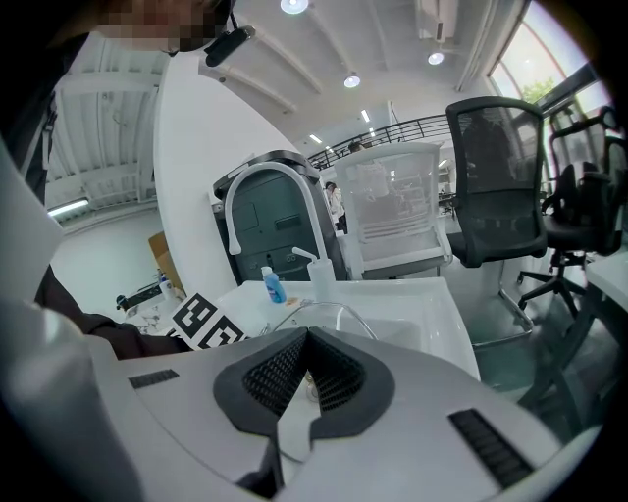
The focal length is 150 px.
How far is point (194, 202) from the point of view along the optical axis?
0.62 metres

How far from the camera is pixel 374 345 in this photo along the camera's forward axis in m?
0.07

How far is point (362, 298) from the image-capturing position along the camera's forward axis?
13.00 inches

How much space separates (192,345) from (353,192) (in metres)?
0.65

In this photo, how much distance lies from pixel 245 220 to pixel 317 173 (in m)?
0.45

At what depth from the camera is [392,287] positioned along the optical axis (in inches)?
12.18

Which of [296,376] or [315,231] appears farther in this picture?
[315,231]

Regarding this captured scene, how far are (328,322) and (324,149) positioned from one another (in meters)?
6.33

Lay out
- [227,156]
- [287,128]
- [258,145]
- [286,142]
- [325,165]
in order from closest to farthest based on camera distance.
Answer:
[227,156] < [258,145] < [286,142] < [287,128] < [325,165]

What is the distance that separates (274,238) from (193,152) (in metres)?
0.69

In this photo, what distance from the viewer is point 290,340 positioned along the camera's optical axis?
3.33 inches

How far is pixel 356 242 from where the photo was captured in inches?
25.72

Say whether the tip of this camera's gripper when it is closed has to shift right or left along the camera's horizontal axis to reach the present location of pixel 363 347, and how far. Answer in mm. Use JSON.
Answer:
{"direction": "right", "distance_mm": 38}

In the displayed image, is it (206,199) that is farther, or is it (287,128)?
(287,128)

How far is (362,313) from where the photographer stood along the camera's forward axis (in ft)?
0.94

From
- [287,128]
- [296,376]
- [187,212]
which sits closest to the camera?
[296,376]

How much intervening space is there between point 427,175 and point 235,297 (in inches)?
36.91

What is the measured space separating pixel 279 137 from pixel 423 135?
472.0 centimetres

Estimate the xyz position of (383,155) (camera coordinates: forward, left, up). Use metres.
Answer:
(0.449, -0.271, 0.366)

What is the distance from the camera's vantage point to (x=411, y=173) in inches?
19.15

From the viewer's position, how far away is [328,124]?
433.2cm

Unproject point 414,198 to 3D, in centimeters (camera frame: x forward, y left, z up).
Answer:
(54.5, -46.1, 24.8)

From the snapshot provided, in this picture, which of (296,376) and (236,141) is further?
(236,141)

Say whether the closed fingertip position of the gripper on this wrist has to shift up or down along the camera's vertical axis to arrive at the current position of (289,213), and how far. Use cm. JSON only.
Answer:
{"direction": "up", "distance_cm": 23.9}

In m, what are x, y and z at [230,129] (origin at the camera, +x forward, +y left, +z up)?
(1.513, 1.079, 1.708)

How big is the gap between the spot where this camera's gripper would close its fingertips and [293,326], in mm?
309

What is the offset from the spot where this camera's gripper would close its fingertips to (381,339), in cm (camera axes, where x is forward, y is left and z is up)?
(14.5, -14.9, -11.4)
